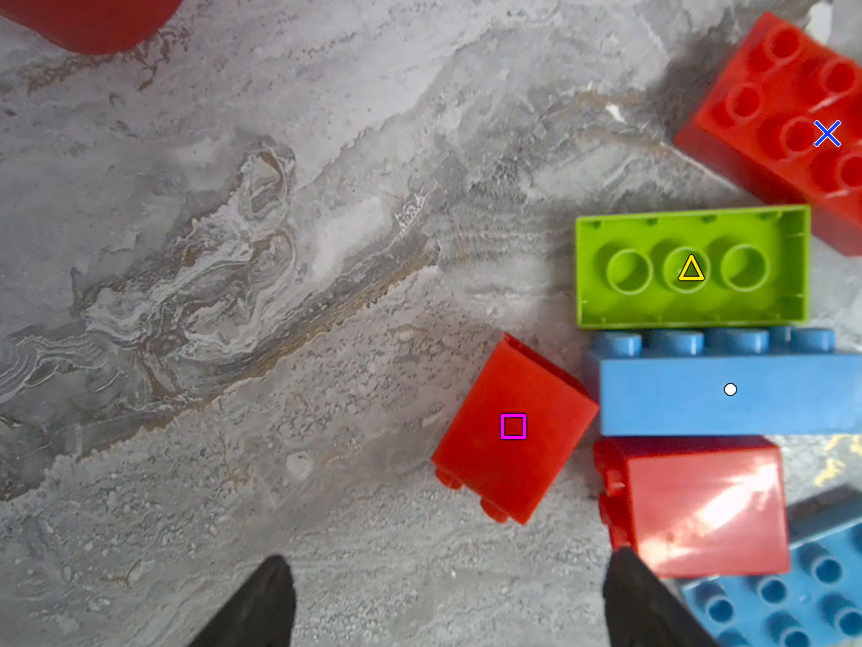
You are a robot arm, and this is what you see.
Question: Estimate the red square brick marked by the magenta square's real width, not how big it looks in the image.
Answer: 3.2 centimetres.

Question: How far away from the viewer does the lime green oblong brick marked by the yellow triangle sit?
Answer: 13.4 centimetres.

